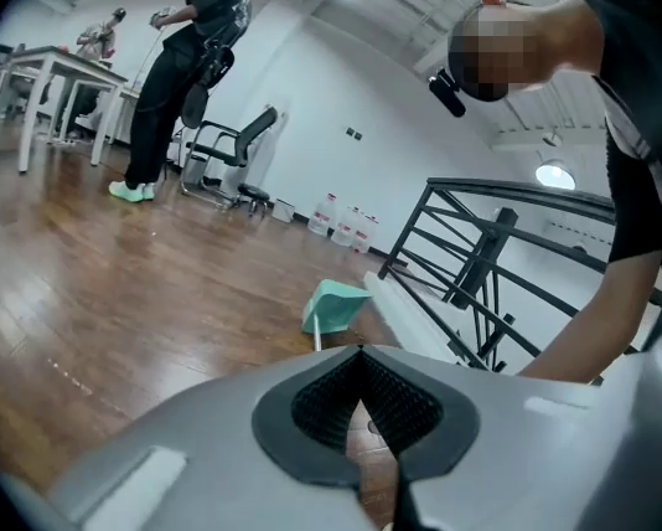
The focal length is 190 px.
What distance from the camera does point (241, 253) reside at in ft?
3.200

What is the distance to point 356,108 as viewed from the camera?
6.343 ft

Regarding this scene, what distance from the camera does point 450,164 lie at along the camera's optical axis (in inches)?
90.53

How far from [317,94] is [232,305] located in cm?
254.2

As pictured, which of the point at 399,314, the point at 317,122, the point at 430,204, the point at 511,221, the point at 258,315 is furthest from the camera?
the point at 430,204

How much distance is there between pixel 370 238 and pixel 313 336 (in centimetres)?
194.4

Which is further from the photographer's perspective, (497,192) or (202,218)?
(202,218)

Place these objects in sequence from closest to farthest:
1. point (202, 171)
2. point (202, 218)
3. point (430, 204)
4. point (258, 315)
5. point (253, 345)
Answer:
point (253, 345) → point (258, 315) → point (202, 218) → point (202, 171) → point (430, 204)

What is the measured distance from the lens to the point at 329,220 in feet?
7.423

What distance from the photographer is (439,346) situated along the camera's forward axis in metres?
0.757

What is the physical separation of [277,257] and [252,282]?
358 mm

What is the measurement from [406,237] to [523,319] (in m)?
4.160

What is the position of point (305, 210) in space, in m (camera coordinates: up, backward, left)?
(0.723, -2.400, 0.342)

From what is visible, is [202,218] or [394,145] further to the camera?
[394,145]

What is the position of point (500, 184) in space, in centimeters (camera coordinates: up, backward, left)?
(36.3, -58.8, -74.5)

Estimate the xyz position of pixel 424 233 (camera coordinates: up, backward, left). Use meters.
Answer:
(0.197, -1.057, -0.579)

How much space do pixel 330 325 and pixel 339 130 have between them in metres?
2.334

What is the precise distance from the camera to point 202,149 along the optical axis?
1230mm

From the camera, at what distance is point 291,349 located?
0.582 meters

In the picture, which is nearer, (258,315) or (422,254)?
(258,315)

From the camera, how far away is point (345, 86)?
5.888 feet

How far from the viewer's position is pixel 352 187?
235.1cm

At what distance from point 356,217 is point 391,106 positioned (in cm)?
164.1
